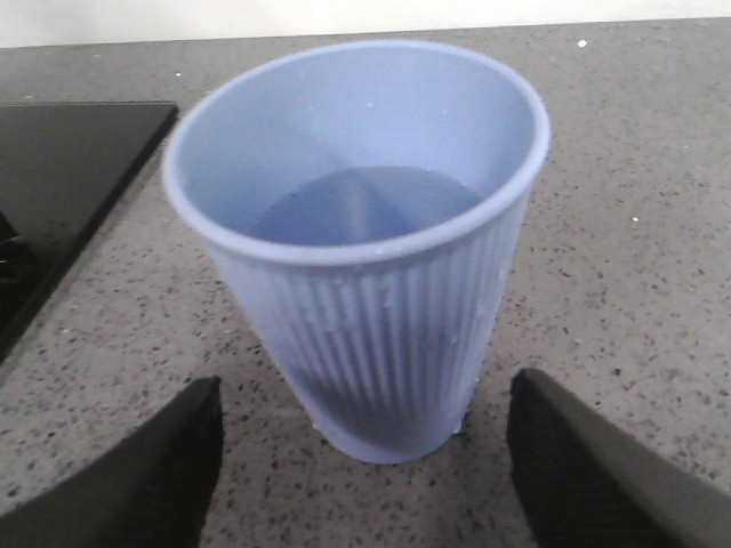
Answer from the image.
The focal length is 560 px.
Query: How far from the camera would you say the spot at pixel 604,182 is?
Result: 26.5 cm
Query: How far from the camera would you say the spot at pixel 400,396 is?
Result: 13.7 cm
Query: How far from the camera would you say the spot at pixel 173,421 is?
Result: 9.2 cm
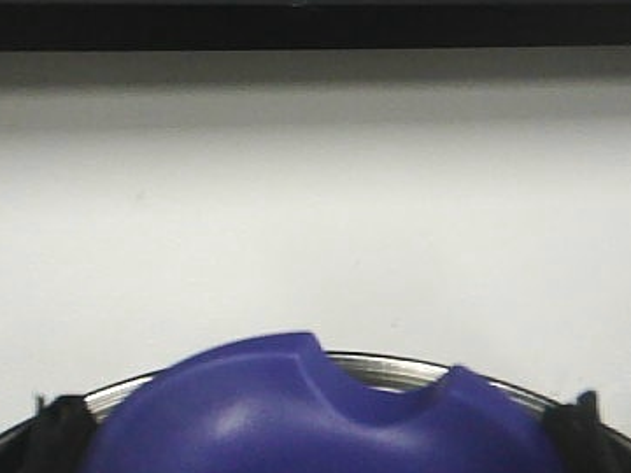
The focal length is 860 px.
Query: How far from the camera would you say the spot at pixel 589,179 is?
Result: 42.9 cm
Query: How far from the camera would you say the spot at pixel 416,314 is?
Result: 43.4 cm
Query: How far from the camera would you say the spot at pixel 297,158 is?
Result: 39.4 cm
